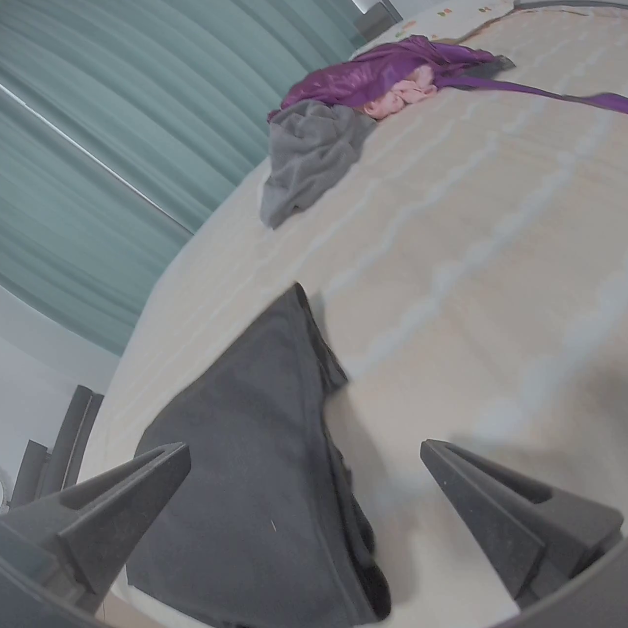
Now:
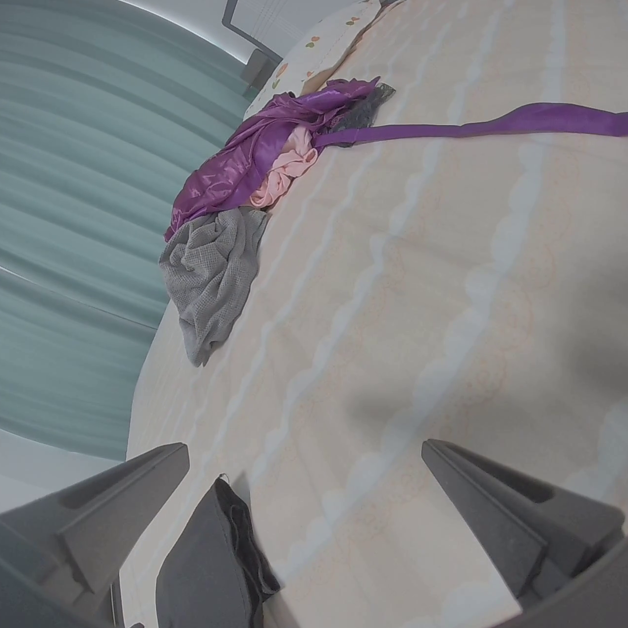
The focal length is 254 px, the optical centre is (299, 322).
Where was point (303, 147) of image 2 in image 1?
[425, 82]
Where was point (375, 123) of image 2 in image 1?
[496, 79]
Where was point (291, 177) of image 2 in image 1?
[406, 102]
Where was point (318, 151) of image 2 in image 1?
[437, 88]
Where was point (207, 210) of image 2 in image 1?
[327, 98]
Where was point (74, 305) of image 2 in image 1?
[123, 187]
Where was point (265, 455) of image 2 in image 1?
[355, 266]
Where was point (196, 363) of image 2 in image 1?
[267, 225]
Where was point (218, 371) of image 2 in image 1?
[298, 225]
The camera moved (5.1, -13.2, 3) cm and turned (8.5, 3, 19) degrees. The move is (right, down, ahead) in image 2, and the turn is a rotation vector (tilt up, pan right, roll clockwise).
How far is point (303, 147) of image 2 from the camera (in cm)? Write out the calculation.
Same point in image 1: (425, 82)
Lens distortion: too large to triangulate
Depth by eye ≈ 31.8 cm
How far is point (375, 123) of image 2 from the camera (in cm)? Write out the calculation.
Same point in image 1: (496, 79)
Lens distortion: too large to triangulate
Depth by eye ≈ 22.2 cm
